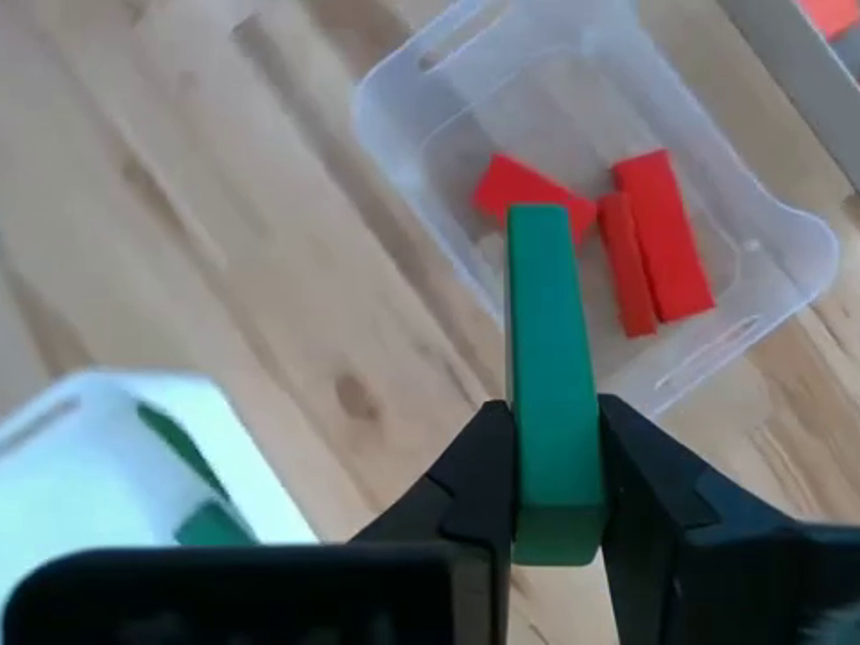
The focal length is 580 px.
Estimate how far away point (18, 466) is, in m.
0.310
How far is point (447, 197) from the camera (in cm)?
33.3
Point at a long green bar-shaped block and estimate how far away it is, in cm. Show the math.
Location: (549, 359)
Opposite edges: (509, 386), (593, 384)
Size in pixels = sqrt((593 - 509)^2 + (386 - 384)^2) = 84 px
Real size: about 1.4 cm
Distance = focal length * real size / size in pixels = 580 * 1.4 / 84 = 9.7 cm
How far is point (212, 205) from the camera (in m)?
0.341
